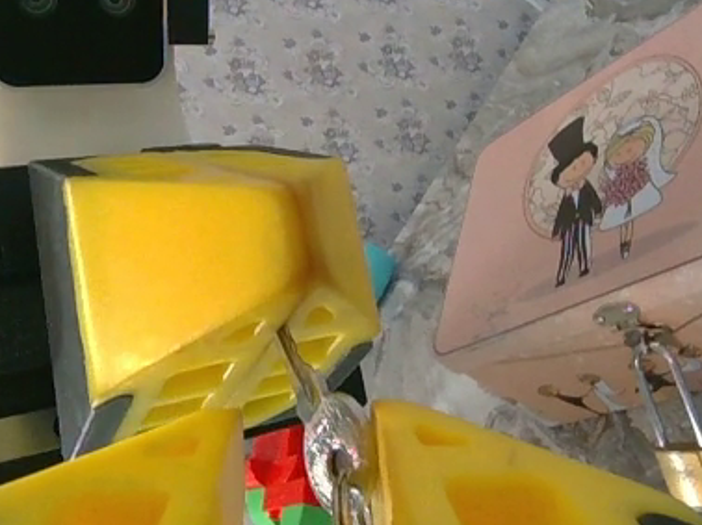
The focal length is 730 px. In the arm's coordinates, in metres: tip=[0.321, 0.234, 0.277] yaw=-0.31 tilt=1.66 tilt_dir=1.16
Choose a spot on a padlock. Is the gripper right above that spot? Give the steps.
Padlock: at (693, 468)
Going straight down, the gripper lands at: (319, 446)
Gap right in the picture ~ -0.017 m (measured parallel to the ground, though from here the point appears right of the landing spot)
Gap up in the picture ~ 0.175 m (measured parallel to the ground, though from here the point appears below the landing spot)
Picture right, in the arm's axes = (cos(yaw), sin(yaw)) = (cos(-0.31), sin(-0.31)) = (0.952, -0.305)
Picture up, in the arm's axes = (-sin(yaw), cos(yaw)) = (0.305, 0.952)
Move = gap right * picture right + gap up * picture up = -0.017 * (0.952, -0.305) + 0.175 * (0.305, 0.952) = (0.037, 0.172) m
Target = tip + move = (0.321, 0.234) + (0.037, 0.172) = (0.358, 0.406) m
Distance to move = sqrt(0.037**2 + 0.172**2) = 0.176 m
Lined up (within 0.02 m)? 0.176 >= 0.02, so no
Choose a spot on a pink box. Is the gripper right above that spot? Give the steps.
Pink box: at (669, 184)
Going straight down, the gripper lands at: (319, 446)
Gap right in the picture ~ 0.067 m
Gap up in the picture ~ 0.230 m
Picture right, in the arm's axes = (cos(yaw), sin(yaw)) = (cos(-0.31), sin(-0.31)) = (0.952, -0.305)
Picture up, in the arm's axes = (-sin(yaw), cos(yaw)) = (0.305, 0.952)
Move = gap right * picture right + gap up * picture up = 0.067 * (0.952, -0.305) + 0.230 * (0.305, 0.952) = (0.134, 0.199) m
Target = tip + move = (0.321, 0.234) + (0.134, 0.199) = (0.455, 0.433) m
Distance to move = sqrt(0.134**2 + 0.199**2) = 0.240 m
Lined up (within 0.02 m)? 0.240 >= 0.02, so no
